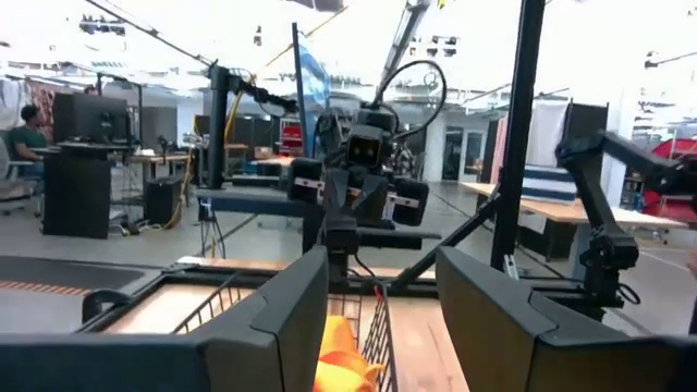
Input: Compute the depth of the surface at (636, 56) in camera coordinates. Use meters.
Output: 3.85
Input: Please report the distance between the lens and the surface at (594, 113). Use meters.
Output: 3.66
Input: How much distance separates the camera from the surface at (84, 201) in meters?
Output: 3.57
Input: Determine the distance from the surface at (594, 113) to the surface at (636, 56). Use meters.
Output: 0.93
Input: Tell me the distance from the camera to the surface at (48, 259). Use meters.
Output: 2.97
Input: What's the range from the camera to the surface at (367, 17) in meters?
Output: 4.22
